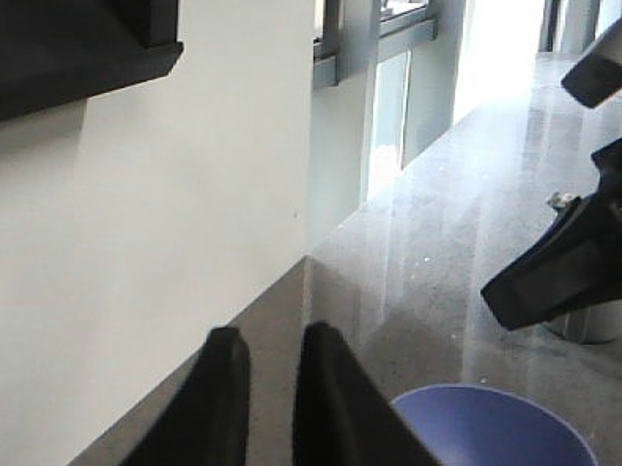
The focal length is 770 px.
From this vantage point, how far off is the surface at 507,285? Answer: 43.1cm
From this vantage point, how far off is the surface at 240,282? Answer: 79.5cm
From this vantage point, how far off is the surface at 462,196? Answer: 115.7cm
